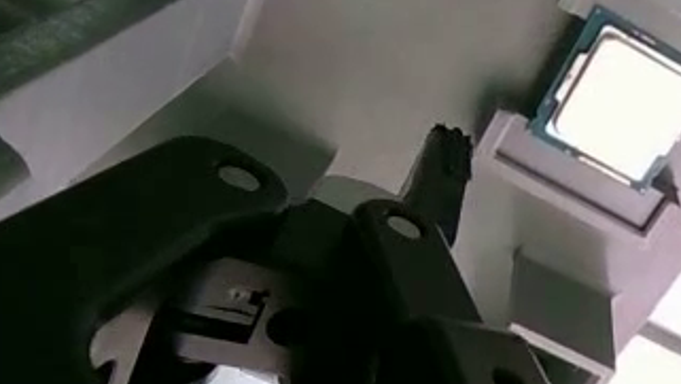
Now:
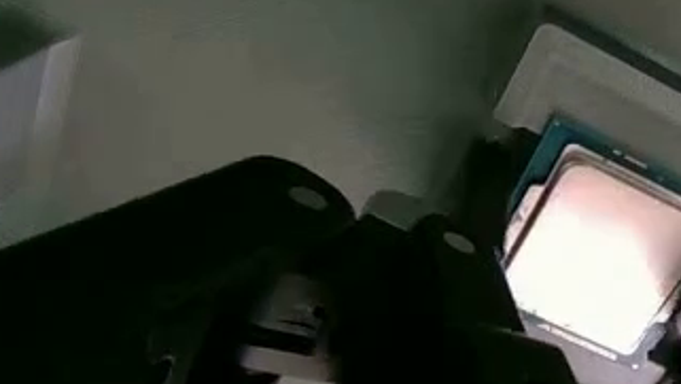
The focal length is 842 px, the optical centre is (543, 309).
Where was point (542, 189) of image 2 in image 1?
[586, 56]
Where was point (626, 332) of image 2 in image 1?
[638, 163]
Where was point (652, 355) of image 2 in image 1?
[656, 182]
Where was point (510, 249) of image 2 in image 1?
[562, 98]
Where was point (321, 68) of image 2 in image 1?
out of view
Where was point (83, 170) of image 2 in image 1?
[270, 40]
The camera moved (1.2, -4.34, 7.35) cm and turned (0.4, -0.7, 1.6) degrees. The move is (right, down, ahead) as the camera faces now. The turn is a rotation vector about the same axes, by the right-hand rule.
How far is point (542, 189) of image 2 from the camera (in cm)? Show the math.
Same point in image 1: (586, 56)
Lens distortion: small
With the camera's turn undone = (586, 56) rotated by (-0.4, 0.7, -1.6) degrees = (589, 61)
Parallax in y = 61 - 189 = -128 px
Pixels from centre = 61 - 309 = -248 px
Depth = (focal length · move down - pixels from centre · move ahead) / parallax = (842 · (-4.34) - (-248) · 7.35) / (-128) = (-3654.28 - (-1822.8)) / (-128) = -1831.48 / (-128) = 14.3 cm
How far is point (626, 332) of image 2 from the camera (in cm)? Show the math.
Same point in image 1: (638, 163)
Lens distortion: small
With the camera's turn undone = (638, 163) rotated by (-0.4, 0.7, -1.6) degrees = (644, 166)
Parallax in y = 166 - 332 = -166 px
Pixels from centre = 166 - 309 = -143 px
Depth = (focal length · move down - pixels from centre · move ahead) / parallax = (842 · (-4.34) - (-143) · 7.35) / (-166) = (-3654.28 - (-1051.05)) / (-166) = -2603.23 / (-166) = 15.7 cm
